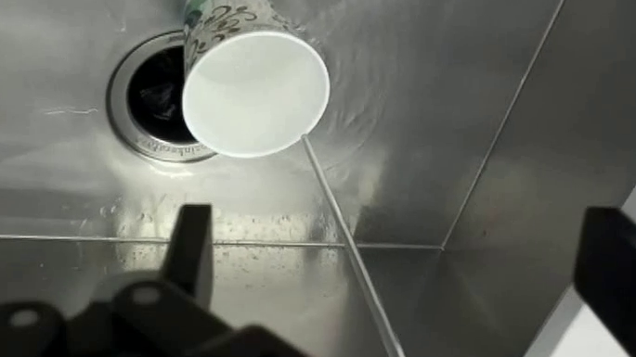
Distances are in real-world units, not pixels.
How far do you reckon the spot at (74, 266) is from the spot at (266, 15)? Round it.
28 centimeters
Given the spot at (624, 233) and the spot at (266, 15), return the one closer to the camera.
the spot at (624, 233)
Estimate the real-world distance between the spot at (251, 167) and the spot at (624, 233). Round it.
44 centimeters
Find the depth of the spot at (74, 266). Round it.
55 centimeters
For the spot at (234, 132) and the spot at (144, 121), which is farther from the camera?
the spot at (144, 121)
